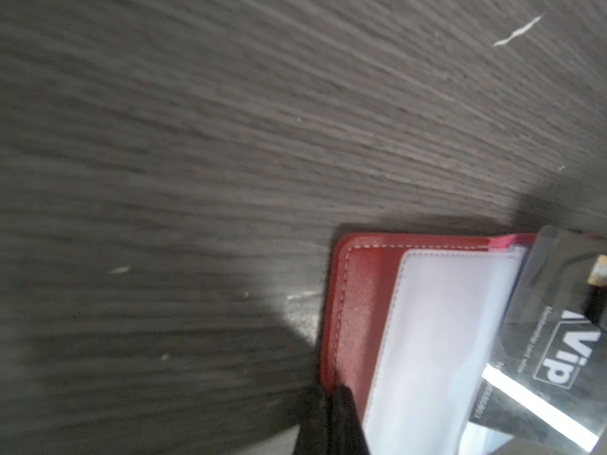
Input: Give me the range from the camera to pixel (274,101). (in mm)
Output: 65 mm
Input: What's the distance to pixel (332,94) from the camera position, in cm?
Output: 7.0 cm
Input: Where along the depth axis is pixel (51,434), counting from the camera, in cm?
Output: 6.2 cm
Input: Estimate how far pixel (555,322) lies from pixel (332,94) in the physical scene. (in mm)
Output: 113 mm
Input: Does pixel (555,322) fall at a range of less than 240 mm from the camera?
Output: yes
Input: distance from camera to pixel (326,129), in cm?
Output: 7.2 cm
